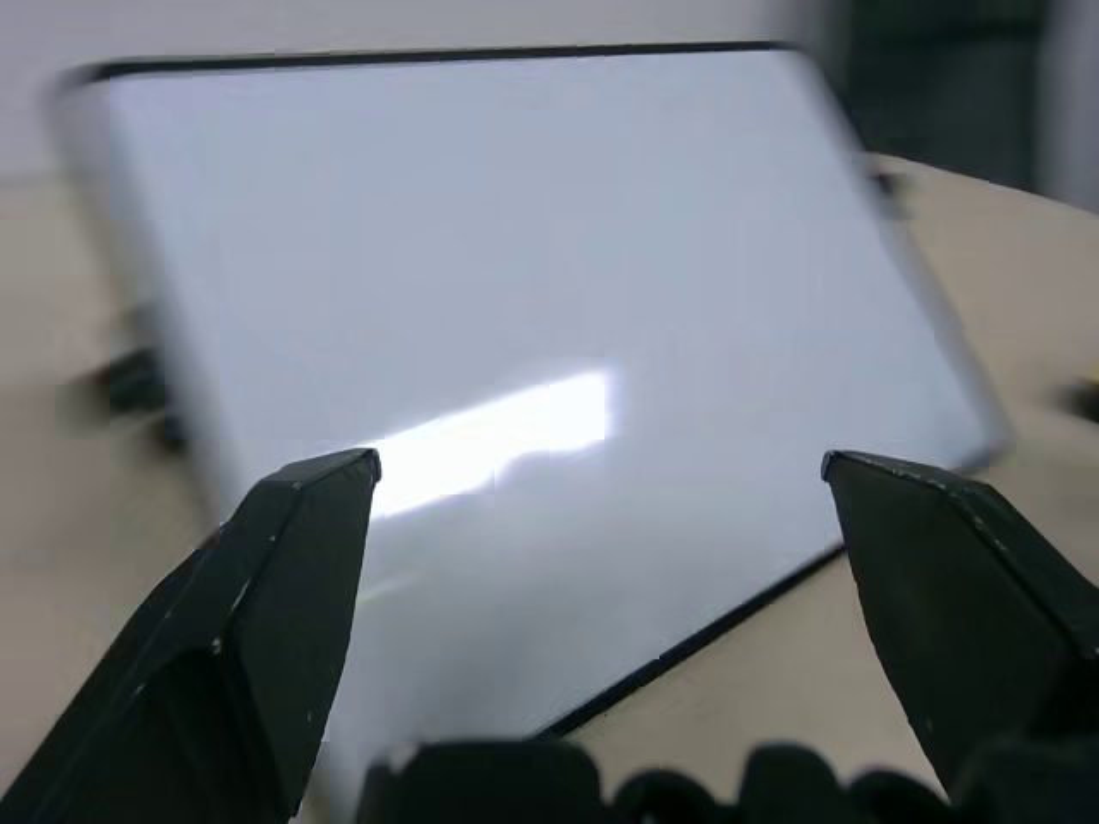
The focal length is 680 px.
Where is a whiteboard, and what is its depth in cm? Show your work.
Location: (605, 287)
Edge pixels: (443, 55), (679, 642)
Apparent size = sqrt((679 - 443)^2 + (642 - 55)^2) = 633 px
True size ≈ 20.0 cm
Distance = focal length * true size / apparent size = 680 * 20.0 / 633 = 21.5 cm
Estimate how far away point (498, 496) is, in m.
0.18
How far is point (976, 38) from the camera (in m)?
0.80
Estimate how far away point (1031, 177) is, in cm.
84.3
